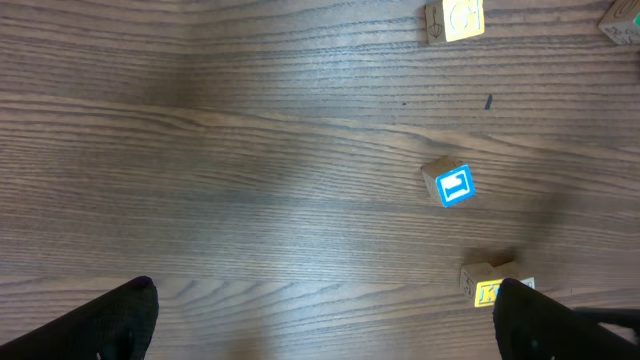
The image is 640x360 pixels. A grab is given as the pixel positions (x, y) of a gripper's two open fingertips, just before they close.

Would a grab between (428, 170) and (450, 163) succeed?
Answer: No

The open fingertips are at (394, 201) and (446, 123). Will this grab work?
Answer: No

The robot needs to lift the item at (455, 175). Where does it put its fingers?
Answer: [[419, 203], [464, 147]]

